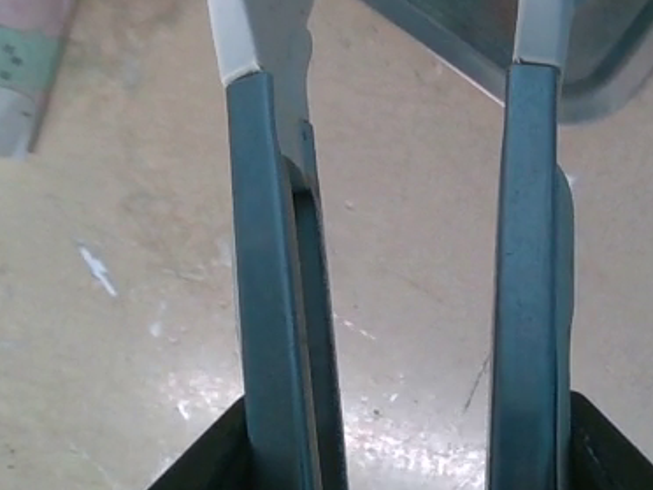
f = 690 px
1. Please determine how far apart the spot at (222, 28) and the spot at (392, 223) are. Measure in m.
0.225 m
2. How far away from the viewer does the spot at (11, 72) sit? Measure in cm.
35.0 cm
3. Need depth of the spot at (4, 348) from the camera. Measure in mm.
405 mm
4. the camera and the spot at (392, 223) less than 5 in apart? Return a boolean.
False
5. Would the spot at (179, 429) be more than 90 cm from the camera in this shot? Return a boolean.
False
